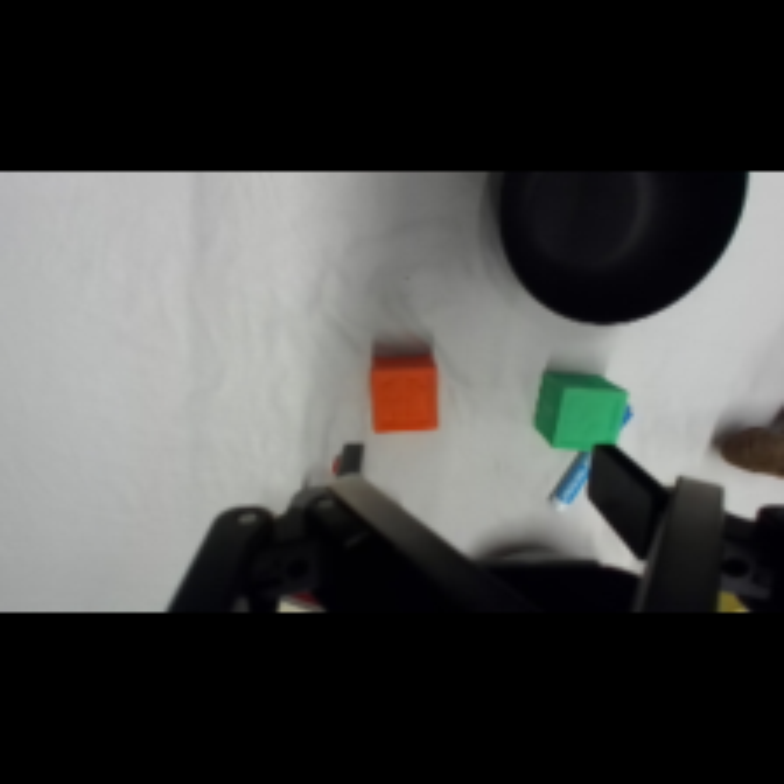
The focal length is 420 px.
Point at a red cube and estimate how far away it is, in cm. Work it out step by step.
Location: (404, 390)
Endpoints: (372, 393), (435, 393)
Size in pixels = 435 - 372 = 63 px
Physical size ≈ 5.3 cm
Distance from the camera = focal length * physical size / size in pixels = 420 * 5.3 / 63 = 35.3 cm
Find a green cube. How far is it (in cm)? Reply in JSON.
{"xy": [579, 407], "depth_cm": 36.1}
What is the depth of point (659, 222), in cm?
34.8
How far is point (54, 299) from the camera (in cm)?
37.3
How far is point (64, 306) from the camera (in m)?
0.38
